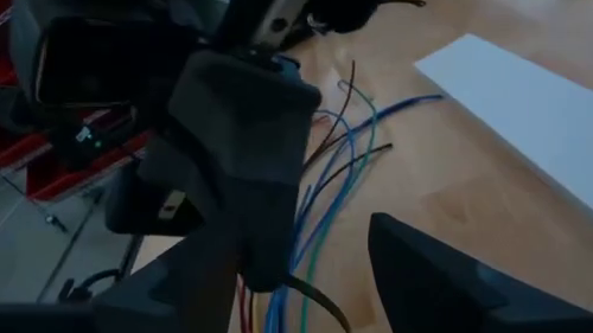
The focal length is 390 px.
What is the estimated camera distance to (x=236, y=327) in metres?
0.230

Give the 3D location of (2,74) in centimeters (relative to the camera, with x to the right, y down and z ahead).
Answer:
(-160.4, -50.6, 195.9)

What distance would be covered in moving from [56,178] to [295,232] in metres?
2.717

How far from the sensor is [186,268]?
7.0 centimetres

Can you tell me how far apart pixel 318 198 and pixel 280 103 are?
141 mm

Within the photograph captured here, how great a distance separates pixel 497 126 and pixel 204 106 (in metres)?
0.182

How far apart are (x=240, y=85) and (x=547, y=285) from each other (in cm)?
15.0

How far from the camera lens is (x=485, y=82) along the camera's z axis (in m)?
0.276

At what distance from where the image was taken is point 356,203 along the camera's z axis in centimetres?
26.2

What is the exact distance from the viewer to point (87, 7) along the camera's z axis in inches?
5.31

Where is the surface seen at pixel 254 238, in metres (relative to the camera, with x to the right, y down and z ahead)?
(-0.014, 0.024, 0.127)

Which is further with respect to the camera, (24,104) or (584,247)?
(24,104)

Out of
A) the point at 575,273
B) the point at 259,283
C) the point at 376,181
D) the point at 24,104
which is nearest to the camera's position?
the point at 259,283

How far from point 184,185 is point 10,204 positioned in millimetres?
3985

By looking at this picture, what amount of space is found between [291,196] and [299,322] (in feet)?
0.333

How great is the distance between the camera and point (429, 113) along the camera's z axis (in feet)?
0.959

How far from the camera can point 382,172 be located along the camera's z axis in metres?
0.271

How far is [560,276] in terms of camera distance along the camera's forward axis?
167mm

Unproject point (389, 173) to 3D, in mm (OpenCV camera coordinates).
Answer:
(62, 5, 267)

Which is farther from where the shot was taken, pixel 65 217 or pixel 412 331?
pixel 65 217

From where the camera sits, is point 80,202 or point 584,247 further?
point 80,202

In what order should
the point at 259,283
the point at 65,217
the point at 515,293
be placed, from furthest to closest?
1. the point at 65,217
2. the point at 259,283
3. the point at 515,293

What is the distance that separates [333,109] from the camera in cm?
37.0
